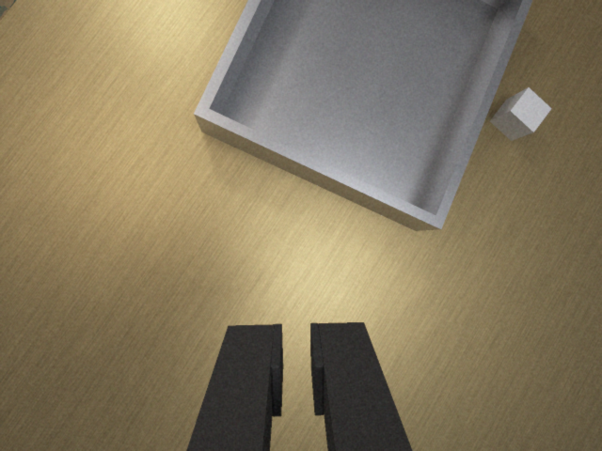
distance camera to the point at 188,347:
0.263 meters.
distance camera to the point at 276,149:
0.237 meters.
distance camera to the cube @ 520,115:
0.278 meters.
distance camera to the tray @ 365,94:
0.285 meters.
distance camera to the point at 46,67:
0.258 meters.
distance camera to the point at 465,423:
0.288 meters.
